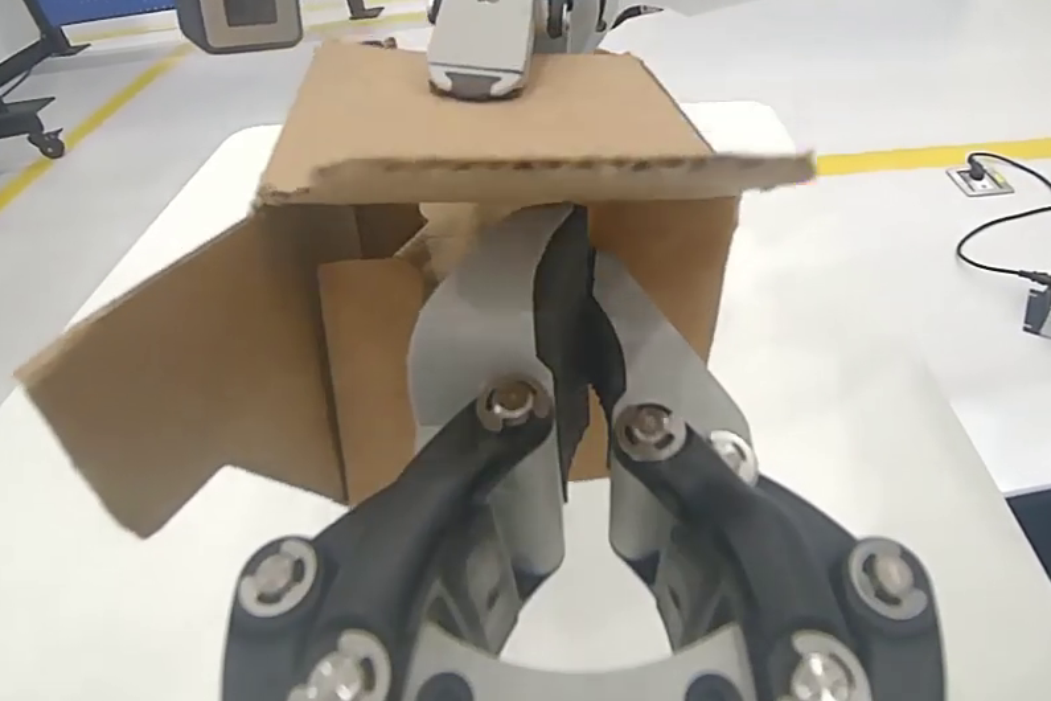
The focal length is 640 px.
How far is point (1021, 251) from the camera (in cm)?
136.3
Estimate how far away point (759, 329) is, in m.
0.422
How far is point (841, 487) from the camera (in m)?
0.328
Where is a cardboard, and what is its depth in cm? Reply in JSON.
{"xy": [265, 352], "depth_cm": 11.2}
